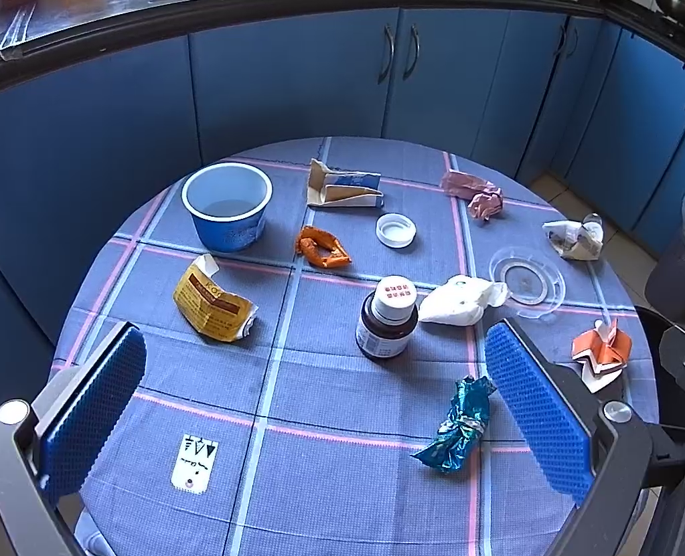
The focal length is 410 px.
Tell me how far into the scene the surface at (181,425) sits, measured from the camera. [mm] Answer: 279 mm
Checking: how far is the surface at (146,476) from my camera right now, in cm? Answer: 24.9 cm
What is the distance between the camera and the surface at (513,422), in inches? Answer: 12.1 in
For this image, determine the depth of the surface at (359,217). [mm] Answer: 442 mm
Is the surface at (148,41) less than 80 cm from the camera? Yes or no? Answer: Yes
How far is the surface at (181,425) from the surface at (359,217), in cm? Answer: 27.7 cm
